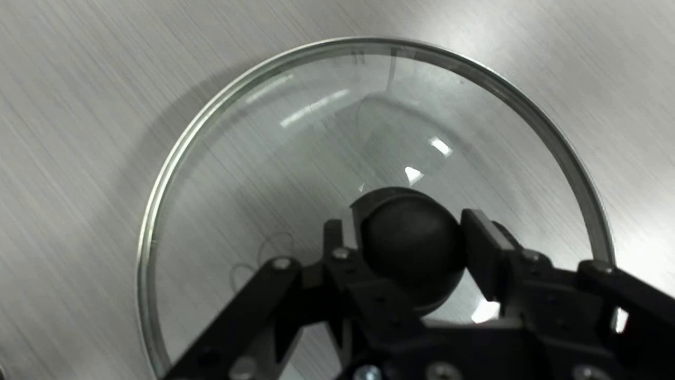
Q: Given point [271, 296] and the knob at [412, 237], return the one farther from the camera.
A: The knob at [412, 237]
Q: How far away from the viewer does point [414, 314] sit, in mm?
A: 92 mm
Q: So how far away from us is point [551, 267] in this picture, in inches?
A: 4.8 in
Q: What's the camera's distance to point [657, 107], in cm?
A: 27.9 cm
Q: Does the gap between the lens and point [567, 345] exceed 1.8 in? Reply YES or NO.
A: YES
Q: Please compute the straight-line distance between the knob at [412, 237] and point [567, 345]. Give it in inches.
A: 2.8 in
